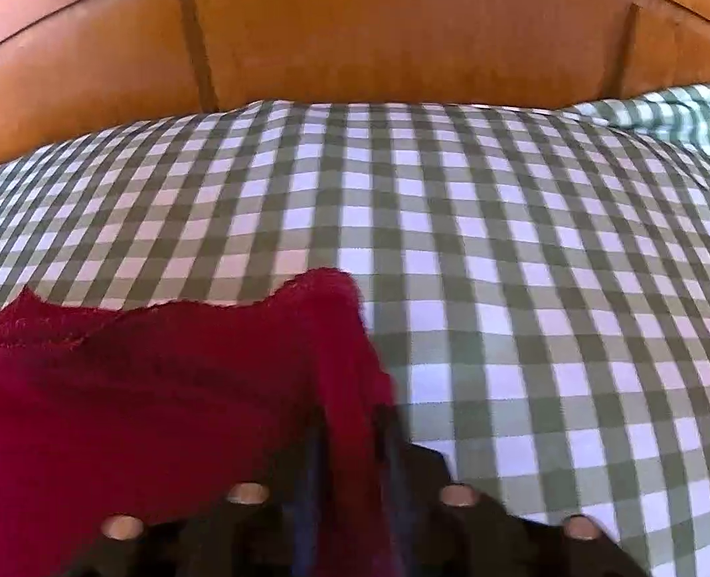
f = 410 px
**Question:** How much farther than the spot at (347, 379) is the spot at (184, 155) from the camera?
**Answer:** 135 millimeters

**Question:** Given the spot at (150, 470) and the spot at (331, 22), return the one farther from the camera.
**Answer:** the spot at (331, 22)

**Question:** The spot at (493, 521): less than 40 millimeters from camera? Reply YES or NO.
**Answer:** NO

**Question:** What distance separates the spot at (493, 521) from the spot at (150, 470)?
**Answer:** 107 millimeters

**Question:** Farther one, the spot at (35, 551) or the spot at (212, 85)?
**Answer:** the spot at (212, 85)

